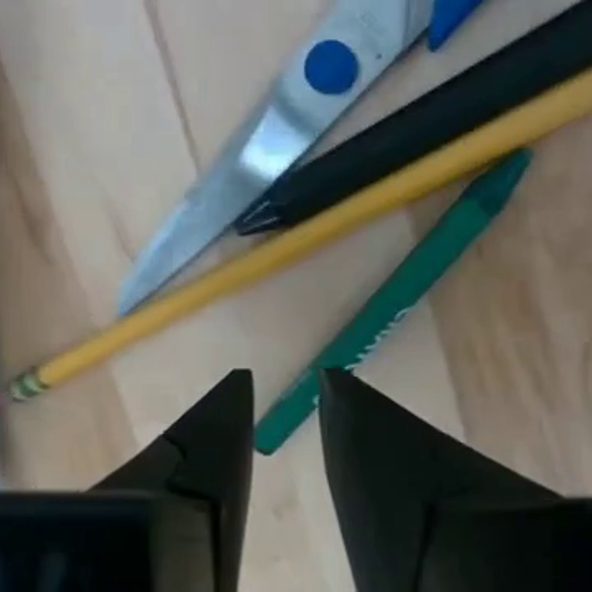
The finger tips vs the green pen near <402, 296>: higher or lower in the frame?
lower
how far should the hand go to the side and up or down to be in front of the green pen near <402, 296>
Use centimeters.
right 2.5, up 1.7
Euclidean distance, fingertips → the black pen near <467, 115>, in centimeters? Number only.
6.3
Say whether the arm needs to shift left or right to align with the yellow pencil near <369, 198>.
right
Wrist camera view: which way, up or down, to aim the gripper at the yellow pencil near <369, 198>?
up
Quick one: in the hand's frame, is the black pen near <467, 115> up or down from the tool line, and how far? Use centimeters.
up 5.4
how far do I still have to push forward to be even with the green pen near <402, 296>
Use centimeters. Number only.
1.2
